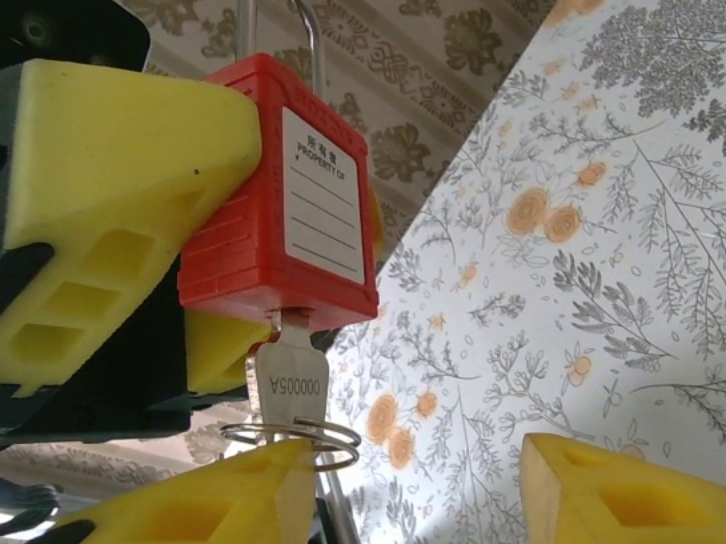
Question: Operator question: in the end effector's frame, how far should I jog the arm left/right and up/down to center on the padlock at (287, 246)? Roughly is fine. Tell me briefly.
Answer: Go 0.02 m to the left and 0.04 m up.

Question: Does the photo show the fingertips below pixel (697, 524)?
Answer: No.

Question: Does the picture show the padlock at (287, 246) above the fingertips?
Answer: Yes.

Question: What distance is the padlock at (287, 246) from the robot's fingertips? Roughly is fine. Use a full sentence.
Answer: The straight-line distance between the gripper tips and the padlock at (287, 246) is 0.04 m.

